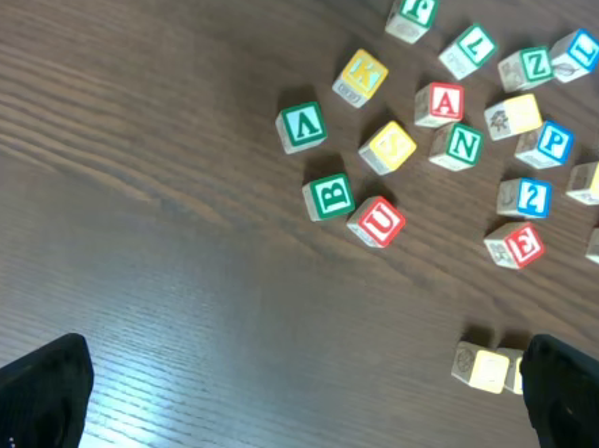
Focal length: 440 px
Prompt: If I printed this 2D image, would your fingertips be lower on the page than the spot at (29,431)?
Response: No.

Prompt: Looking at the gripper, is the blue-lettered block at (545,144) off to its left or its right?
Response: I'm going with right.

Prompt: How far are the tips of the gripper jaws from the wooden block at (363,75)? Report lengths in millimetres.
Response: 295 millimetres away.

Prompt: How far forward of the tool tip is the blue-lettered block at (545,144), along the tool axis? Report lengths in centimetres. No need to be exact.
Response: 29 centimetres or so.

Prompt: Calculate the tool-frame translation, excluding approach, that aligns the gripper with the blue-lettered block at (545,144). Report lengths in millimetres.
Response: Move 210 millimetres right and 47 millimetres down.

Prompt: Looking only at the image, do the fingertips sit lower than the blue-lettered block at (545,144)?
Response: Yes.

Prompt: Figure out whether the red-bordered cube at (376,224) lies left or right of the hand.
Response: That's right.

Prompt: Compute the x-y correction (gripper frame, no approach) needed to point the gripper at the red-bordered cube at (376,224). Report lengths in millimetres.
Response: Shift 57 millimetres right and 93 millimetres down.

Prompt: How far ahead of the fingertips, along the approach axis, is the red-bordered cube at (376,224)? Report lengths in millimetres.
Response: 233 millimetres along the approach axis.

